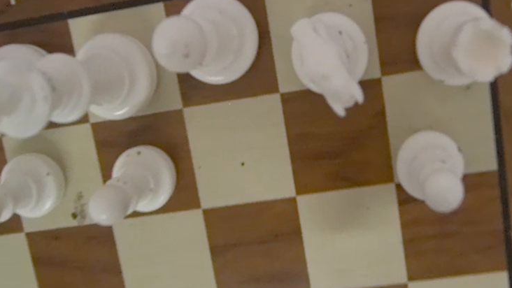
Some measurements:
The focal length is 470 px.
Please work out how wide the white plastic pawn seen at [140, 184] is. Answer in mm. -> 14mm
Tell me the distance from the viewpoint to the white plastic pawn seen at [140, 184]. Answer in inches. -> 4.4in
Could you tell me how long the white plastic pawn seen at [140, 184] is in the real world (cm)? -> 2.1cm
